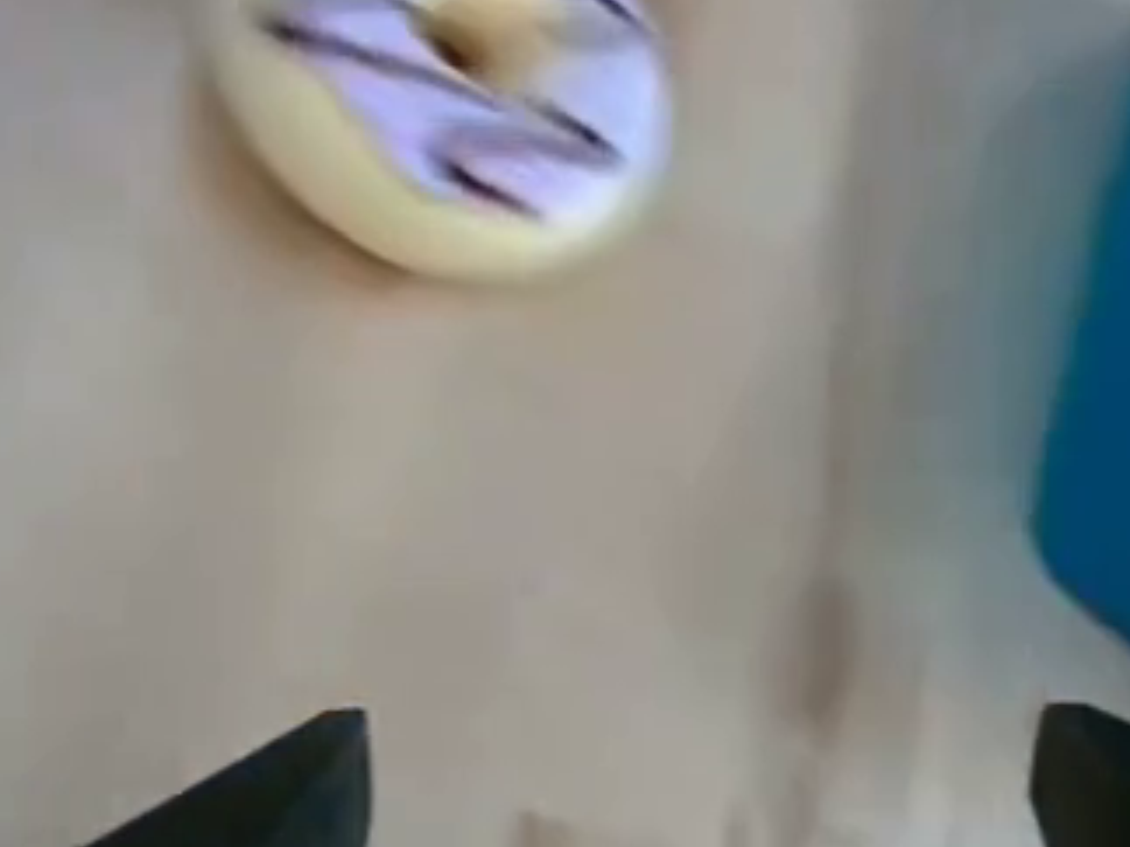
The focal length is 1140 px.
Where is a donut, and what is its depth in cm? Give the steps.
Pixel: (446, 82)
Endpoints: (236, 117), (666, 117)
Size in pixels = 666 - 236 = 430 px
Actual size: about 7.7 cm
Distance = focal length * actual size / size in pixels = 1140 * 7.7 / 430 = 20.4 cm
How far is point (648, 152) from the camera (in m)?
0.210
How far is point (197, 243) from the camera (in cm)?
18.9
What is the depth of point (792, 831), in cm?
22.0
